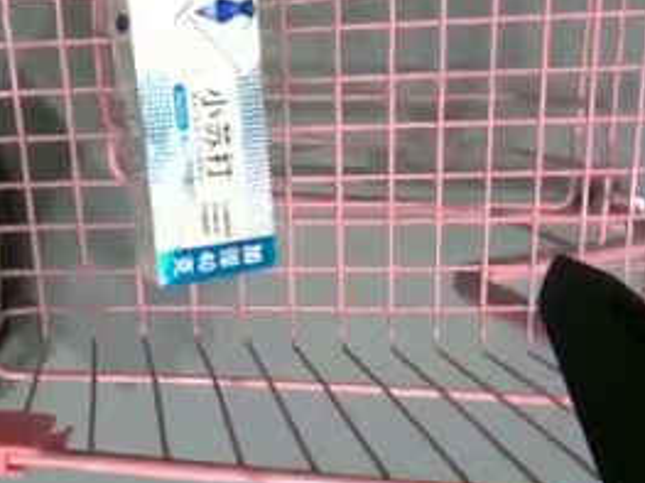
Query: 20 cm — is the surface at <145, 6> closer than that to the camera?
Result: Nope.
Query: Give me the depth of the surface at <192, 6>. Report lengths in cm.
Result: 34.2 cm, roughly.
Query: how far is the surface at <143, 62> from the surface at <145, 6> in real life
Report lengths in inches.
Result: I'd say 0.9 in.
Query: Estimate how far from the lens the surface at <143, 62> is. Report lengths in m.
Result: Depth: 0.335 m.
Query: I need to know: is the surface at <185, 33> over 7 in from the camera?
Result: Yep.
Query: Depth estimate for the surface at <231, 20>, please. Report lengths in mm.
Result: 349 mm or so.
